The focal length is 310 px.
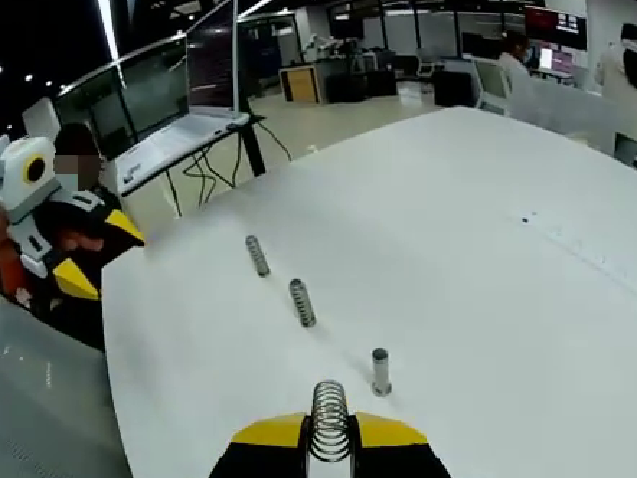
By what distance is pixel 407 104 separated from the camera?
13.834 ft

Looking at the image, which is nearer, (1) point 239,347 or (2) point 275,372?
(2) point 275,372

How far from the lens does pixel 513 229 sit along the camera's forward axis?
1.217 ft

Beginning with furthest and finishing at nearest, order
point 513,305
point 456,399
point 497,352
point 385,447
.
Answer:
point 513,305 > point 497,352 > point 456,399 > point 385,447

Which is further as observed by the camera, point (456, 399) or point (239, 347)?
point (239, 347)

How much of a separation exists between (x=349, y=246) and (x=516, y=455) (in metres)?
0.311

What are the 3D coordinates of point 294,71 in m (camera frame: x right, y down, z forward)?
(-0.409, -2.922, 4.692)

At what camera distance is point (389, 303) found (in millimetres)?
310

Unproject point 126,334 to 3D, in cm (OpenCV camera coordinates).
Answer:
(-26.4, 12.0, 34.1)

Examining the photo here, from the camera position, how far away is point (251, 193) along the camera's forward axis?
59.4cm

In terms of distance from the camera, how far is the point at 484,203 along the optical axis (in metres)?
0.431

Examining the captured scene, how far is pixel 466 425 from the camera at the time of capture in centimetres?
18.9

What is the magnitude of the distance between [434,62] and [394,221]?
5289 mm

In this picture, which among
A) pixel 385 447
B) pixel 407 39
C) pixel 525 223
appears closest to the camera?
pixel 385 447

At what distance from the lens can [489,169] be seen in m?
0.530

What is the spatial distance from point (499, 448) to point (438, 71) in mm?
4943

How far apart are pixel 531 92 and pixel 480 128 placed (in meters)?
0.443

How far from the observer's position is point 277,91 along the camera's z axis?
5597 millimetres

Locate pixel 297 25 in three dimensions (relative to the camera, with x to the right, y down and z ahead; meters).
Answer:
(-0.403, -4.130, 4.770)

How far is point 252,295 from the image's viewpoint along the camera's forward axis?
35.6 cm

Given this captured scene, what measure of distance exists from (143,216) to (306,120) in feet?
8.569

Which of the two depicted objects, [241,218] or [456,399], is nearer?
[456,399]

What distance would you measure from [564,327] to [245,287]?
0.377m
